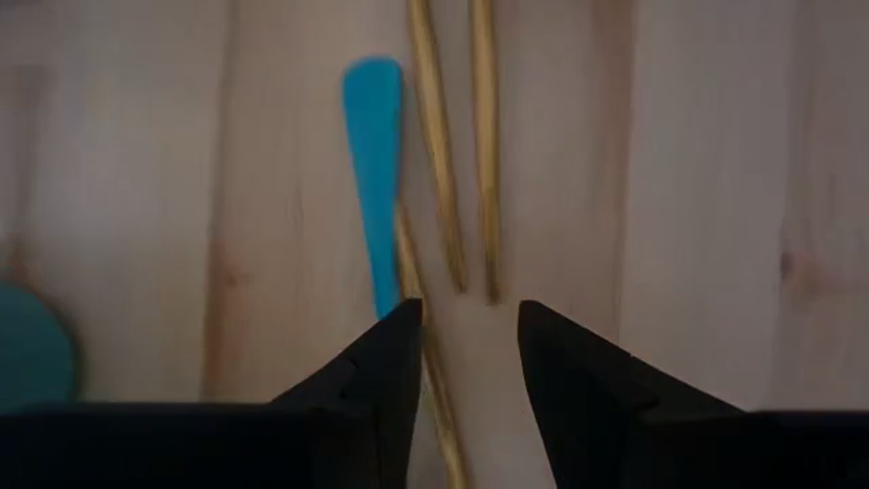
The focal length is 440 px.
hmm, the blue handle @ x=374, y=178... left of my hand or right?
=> left
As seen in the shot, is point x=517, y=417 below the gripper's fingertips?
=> yes
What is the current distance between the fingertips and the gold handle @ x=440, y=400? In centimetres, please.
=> 4.3 centimetres
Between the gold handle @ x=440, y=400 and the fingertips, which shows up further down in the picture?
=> the gold handle @ x=440, y=400
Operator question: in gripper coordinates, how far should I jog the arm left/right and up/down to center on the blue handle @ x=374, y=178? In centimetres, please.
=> left 3.1 centimetres and up 2.8 centimetres
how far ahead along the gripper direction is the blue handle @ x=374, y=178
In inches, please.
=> 1.7 inches
